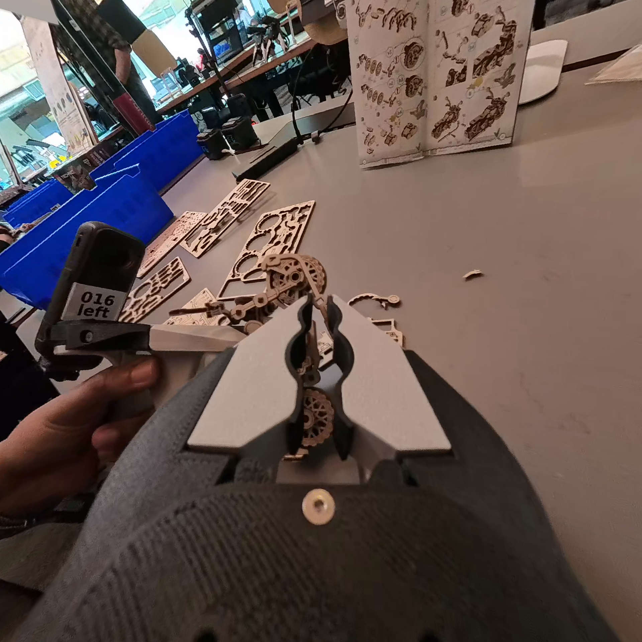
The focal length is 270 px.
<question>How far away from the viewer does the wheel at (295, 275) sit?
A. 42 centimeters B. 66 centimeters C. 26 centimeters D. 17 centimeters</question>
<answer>D. 17 centimeters</answer>
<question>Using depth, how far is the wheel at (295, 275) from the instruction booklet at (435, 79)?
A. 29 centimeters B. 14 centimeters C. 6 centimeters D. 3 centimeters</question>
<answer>A. 29 centimeters</answer>
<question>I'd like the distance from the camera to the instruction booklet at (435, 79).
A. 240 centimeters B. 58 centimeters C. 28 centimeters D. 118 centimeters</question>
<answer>C. 28 centimeters</answer>
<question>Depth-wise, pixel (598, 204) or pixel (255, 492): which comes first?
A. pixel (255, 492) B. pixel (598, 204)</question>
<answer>A. pixel (255, 492)</answer>
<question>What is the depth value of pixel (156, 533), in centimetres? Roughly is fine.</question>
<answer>5 centimeters</answer>
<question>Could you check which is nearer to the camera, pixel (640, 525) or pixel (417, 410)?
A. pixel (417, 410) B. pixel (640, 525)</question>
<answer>A. pixel (417, 410)</answer>
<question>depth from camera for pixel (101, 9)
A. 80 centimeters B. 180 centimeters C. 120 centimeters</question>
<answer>B. 180 centimeters</answer>
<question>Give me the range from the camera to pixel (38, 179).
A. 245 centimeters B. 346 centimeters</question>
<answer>B. 346 centimeters</answer>
